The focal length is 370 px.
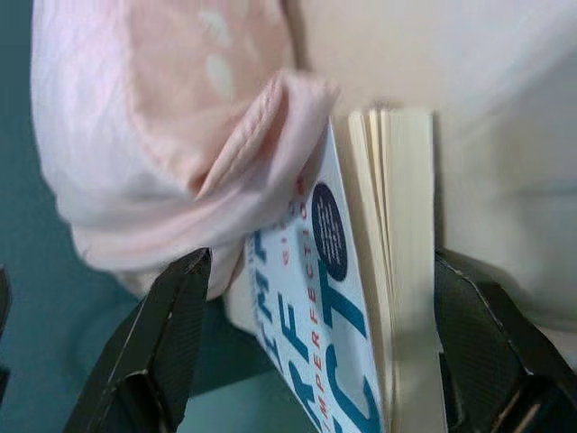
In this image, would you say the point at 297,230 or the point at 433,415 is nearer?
the point at 433,415

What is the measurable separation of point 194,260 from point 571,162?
0.092 meters

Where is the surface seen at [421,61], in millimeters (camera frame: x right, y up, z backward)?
(38, 42, -103)

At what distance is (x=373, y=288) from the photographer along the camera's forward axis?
10.6cm

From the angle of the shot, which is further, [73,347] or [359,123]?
[73,347]

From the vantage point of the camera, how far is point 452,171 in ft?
0.330

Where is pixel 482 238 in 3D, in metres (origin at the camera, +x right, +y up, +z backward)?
(0.054, -0.008, -0.099)

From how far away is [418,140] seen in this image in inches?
3.74

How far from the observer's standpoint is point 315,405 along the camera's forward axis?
18.2cm

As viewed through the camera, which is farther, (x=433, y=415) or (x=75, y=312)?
(x=75, y=312)

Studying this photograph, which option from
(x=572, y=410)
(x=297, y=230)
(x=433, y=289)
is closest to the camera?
(x=572, y=410)

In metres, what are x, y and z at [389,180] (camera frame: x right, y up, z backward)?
(0.028, 0.008, -0.097)

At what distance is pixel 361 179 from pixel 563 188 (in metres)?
0.046

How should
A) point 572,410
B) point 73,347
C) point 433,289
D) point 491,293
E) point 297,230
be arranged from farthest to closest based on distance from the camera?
point 73,347
point 297,230
point 433,289
point 491,293
point 572,410

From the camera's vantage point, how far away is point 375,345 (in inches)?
4.25

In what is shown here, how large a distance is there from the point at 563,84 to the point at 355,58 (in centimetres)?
6.8

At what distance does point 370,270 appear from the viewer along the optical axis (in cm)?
10.6

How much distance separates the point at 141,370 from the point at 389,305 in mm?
67

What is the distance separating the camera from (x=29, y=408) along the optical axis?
40.0 cm

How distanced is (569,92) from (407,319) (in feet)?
0.222

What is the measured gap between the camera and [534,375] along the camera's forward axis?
6.5 cm

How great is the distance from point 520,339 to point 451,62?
0.068 m

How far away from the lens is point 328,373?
0.147 m
